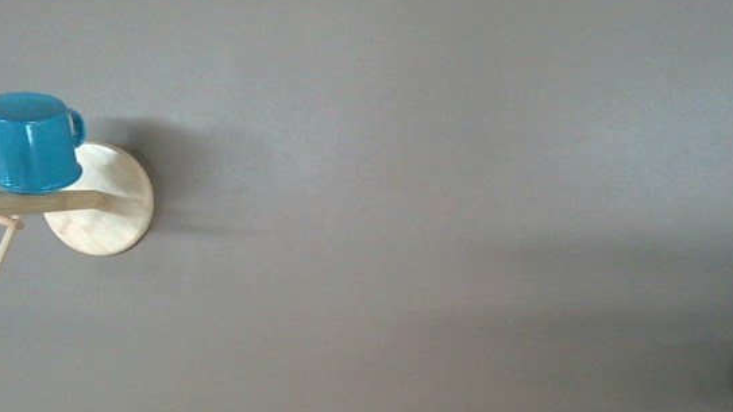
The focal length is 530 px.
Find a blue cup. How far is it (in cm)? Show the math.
Location: (35, 134)
Edge pixels: (35, 93), (35, 192)
Span in the image = 192 − 93 = 99 px
Physical span ≈ 9.0 cm
Depth = focal length × physical span / span in the image = 530 × 9.0 / 99 = 48.2 cm
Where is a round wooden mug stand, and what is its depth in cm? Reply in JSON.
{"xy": [101, 215], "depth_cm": 60.2}
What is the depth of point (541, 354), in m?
0.63
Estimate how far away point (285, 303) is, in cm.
62.5
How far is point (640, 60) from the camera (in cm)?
57.0
